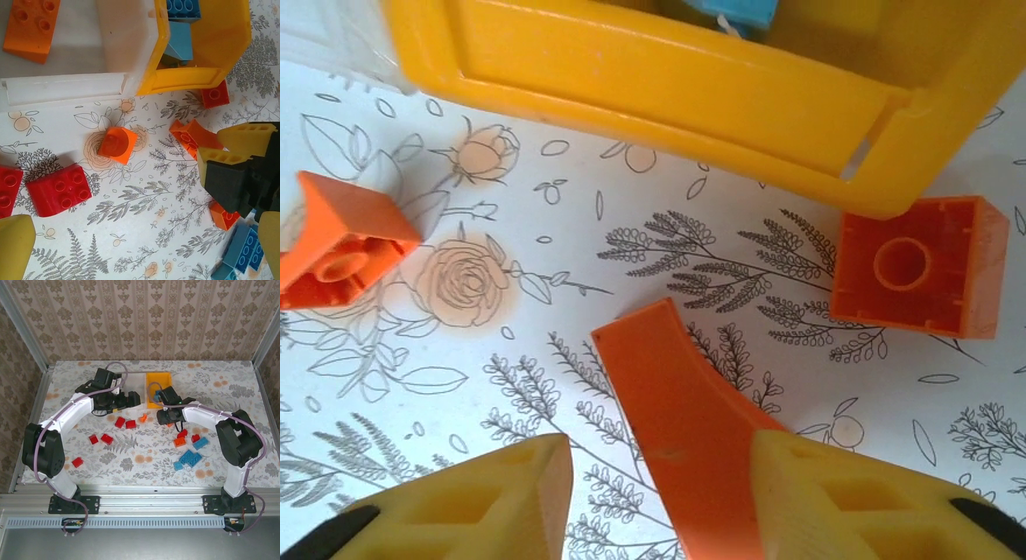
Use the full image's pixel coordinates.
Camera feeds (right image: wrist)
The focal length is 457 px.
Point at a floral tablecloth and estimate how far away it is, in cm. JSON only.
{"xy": [514, 351], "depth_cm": 13.5}
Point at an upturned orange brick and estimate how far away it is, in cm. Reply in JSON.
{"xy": [916, 269], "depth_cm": 10.9}
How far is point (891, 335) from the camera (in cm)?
12.9
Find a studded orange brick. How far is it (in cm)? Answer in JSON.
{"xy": [338, 239], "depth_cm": 10.6}
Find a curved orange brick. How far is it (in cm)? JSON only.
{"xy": [677, 420], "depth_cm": 9.6}
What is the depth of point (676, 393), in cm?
9.8
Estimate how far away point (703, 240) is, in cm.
13.2
